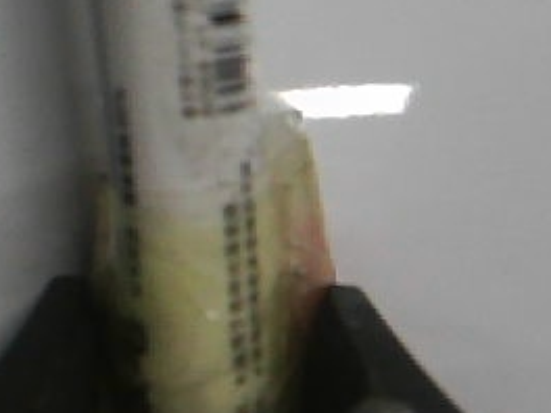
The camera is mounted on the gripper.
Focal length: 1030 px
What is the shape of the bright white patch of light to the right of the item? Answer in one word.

rectangular

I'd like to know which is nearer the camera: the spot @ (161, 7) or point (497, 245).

the spot @ (161, 7)

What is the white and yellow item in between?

two black gripper fingers

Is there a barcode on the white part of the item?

Yes, there is a barcode on its white part.

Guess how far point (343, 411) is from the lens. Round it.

about 4 inches

